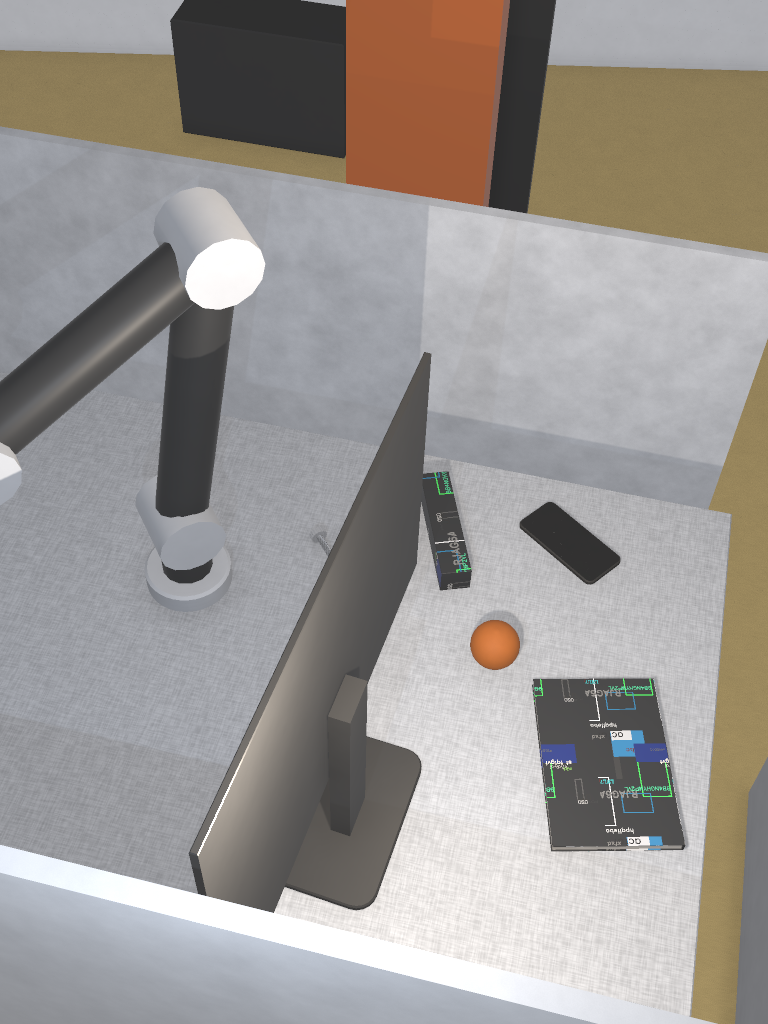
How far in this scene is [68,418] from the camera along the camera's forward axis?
6.396 ft

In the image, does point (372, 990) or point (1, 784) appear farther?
point (1, 784)

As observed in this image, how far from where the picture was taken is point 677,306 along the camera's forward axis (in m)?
1.919

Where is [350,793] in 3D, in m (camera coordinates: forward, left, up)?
(1.416, 0.038, -0.323)

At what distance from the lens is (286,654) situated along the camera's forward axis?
1.074 m

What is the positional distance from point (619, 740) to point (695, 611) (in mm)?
254

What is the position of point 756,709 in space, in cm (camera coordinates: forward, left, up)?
(257.7, -77.7, -41.2)

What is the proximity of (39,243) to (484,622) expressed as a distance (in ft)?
3.522

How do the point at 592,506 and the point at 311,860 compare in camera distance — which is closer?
the point at 311,860

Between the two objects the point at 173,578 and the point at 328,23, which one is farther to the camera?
the point at 328,23

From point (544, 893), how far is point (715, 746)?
3.794ft

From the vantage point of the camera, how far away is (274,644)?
1687 millimetres

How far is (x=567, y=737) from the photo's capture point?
1.589 m

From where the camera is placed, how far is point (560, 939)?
1435 mm

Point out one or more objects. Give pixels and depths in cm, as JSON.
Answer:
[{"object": "bolt", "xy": [320, 538], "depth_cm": 178.6}, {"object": "box", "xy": [445, 532], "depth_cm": 176.7}]

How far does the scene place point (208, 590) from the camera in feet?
5.576

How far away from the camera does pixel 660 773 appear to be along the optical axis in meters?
1.559

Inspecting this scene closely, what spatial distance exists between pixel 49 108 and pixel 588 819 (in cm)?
321.5
